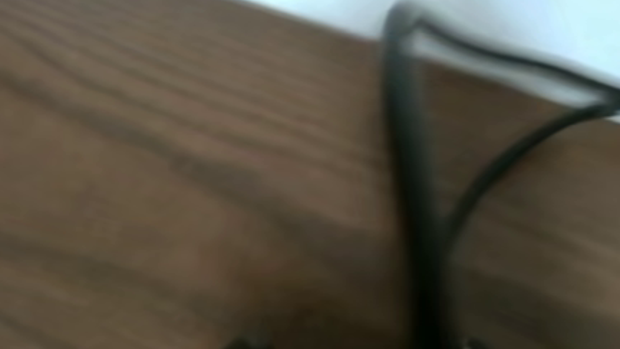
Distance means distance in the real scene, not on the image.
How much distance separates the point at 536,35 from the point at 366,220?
93 mm

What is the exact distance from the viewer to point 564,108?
17.3 cm

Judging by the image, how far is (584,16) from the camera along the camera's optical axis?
15.5 cm

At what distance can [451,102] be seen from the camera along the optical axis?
180 millimetres

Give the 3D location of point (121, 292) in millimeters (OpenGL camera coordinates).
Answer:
(-59, -37, -151)

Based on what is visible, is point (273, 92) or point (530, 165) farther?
point (273, 92)

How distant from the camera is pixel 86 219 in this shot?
0.166m

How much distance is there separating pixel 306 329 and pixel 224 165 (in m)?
0.067

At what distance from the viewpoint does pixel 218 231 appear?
0.159 m

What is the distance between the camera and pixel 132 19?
0.711 ft

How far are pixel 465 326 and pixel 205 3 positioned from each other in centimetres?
17.5

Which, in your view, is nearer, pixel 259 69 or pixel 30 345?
pixel 30 345

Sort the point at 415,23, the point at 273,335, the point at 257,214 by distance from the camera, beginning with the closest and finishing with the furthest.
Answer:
the point at 273,335
the point at 257,214
the point at 415,23

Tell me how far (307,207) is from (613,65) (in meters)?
0.121

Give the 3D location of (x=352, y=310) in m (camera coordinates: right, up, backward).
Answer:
(0.013, -0.042, -0.141)

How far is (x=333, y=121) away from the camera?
0.589 ft

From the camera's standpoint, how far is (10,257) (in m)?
0.160

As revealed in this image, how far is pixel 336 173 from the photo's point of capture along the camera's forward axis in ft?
0.549

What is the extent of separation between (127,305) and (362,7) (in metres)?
0.140

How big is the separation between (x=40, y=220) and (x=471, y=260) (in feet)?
0.477

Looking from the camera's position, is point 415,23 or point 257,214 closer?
point 257,214

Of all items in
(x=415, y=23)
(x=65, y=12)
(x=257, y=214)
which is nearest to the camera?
(x=257, y=214)

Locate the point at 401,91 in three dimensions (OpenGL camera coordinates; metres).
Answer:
(0.037, 0.033, -0.185)
